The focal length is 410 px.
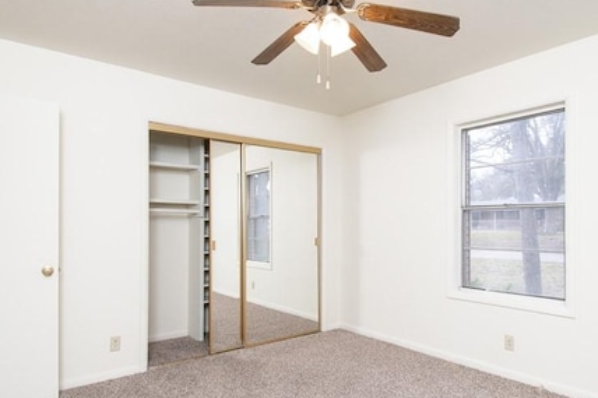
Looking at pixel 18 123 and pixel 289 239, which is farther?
pixel 289 239

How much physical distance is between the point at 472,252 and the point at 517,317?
2.15 feet

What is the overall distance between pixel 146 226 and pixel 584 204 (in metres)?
3.24

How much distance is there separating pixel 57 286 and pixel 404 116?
3.15 metres

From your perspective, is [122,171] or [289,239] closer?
[122,171]

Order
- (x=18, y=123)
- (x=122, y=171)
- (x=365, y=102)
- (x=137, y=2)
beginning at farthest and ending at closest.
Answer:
(x=365, y=102) > (x=122, y=171) > (x=18, y=123) > (x=137, y=2)

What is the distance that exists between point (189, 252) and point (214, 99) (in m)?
1.62

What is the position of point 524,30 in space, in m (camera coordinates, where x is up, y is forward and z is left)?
(1.07, 2.51, -1.44)

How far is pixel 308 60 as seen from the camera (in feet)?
10.2

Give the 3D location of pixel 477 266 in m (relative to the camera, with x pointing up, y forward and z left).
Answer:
(-0.57, 3.33, -1.52)

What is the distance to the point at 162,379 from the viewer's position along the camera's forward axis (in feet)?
10.3

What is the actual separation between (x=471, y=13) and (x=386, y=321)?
284cm

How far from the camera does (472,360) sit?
10.4ft

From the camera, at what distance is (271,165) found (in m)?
4.20

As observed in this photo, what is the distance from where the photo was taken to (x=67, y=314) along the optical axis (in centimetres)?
306

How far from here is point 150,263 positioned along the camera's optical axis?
4245 mm

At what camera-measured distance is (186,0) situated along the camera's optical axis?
236cm

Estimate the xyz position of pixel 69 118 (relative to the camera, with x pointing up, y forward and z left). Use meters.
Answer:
(0.58, 3.14, 1.65)

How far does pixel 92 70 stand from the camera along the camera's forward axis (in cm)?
326

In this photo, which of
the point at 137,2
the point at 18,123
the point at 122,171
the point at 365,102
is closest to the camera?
the point at 137,2

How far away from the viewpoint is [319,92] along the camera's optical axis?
3839mm

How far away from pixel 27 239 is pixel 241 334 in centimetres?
196
